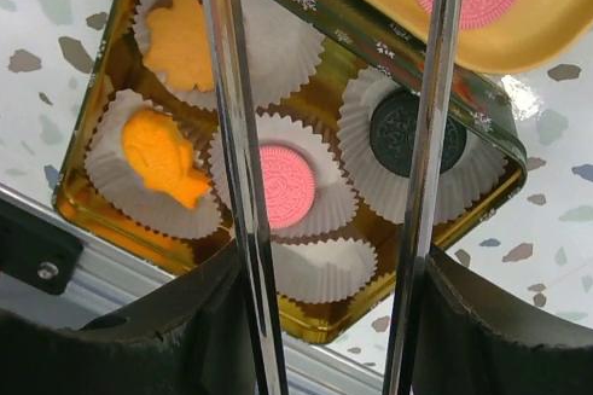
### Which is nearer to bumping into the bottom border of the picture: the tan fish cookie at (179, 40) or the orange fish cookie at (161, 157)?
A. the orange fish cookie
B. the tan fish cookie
A

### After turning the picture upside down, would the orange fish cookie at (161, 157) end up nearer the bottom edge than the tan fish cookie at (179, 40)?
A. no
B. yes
A

